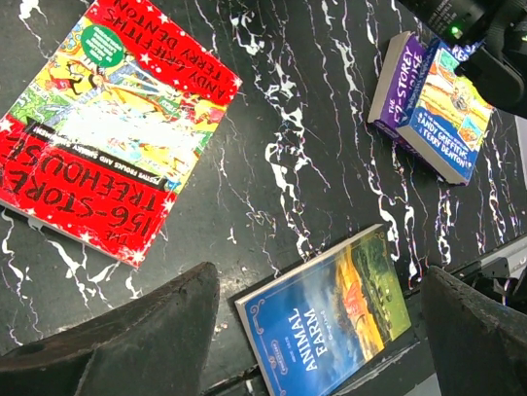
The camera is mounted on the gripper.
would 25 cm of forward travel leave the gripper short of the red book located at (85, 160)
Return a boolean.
False
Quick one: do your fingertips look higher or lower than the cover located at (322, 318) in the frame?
Higher
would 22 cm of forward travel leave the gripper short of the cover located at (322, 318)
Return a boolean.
False
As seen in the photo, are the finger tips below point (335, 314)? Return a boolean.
False
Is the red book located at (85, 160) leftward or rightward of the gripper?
left
